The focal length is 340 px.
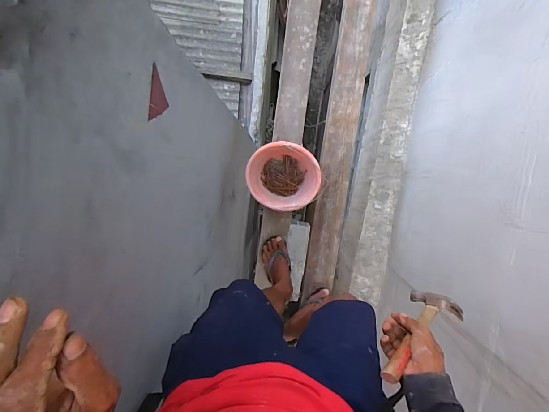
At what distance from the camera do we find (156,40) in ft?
1.69

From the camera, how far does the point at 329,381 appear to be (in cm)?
56.0

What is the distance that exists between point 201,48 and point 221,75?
263mm

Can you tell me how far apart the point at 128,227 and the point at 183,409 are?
0.855 ft

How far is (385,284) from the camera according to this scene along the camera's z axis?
56.30 inches

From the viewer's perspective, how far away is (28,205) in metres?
0.29

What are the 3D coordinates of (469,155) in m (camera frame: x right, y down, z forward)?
(0.540, -0.141, 0.944)

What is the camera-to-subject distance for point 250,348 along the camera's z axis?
555 mm

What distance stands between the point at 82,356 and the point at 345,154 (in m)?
1.13

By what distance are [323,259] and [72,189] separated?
103.5 cm

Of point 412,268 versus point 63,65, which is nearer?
point 63,65

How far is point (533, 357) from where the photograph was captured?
0.64 m

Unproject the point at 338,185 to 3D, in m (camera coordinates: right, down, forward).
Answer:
(0.241, -0.076, 1.274)

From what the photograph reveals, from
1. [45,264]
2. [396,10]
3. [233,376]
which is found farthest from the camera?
[396,10]

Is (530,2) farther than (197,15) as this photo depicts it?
No

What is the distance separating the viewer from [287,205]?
3.747ft

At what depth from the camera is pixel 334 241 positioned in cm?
128.0

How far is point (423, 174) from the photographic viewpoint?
46.94 inches

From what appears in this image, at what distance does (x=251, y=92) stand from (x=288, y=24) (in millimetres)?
1247

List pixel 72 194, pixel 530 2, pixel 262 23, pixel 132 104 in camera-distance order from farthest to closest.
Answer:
pixel 262 23 → pixel 530 2 → pixel 132 104 → pixel 72 194

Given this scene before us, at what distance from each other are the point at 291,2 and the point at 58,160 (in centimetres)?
114.2

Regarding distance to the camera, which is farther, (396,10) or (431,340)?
(396,10)

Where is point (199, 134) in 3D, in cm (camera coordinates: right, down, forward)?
(-18.2, -17.5, 82.6)
